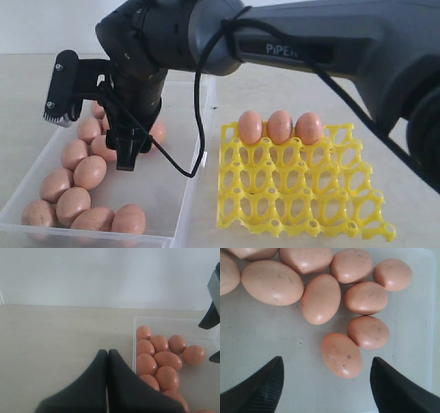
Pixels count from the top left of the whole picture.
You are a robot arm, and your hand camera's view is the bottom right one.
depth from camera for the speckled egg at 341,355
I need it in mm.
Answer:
184
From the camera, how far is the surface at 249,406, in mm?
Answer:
68
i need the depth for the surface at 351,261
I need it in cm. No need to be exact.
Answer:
19
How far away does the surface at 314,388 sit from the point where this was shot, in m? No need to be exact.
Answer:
0.22
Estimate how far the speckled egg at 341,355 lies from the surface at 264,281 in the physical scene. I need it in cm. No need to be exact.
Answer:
11
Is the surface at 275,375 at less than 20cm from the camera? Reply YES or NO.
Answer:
YES
